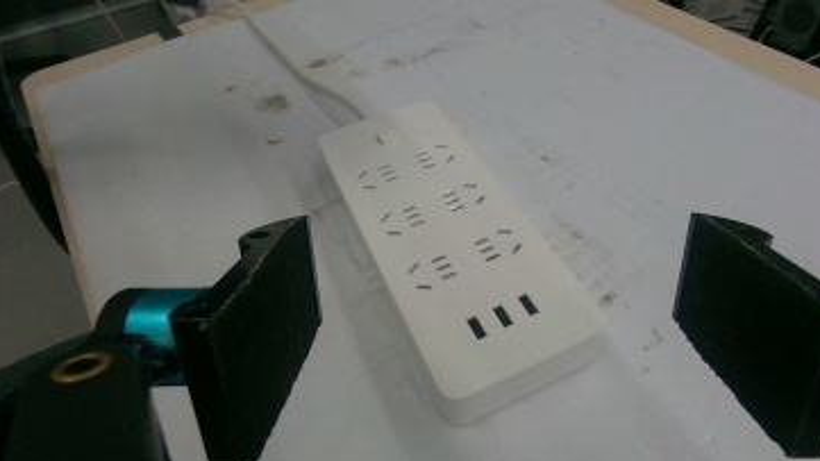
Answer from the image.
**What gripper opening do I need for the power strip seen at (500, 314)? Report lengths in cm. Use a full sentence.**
The true width of the power strip seen at (500, 314) is 8.3 centimeters.

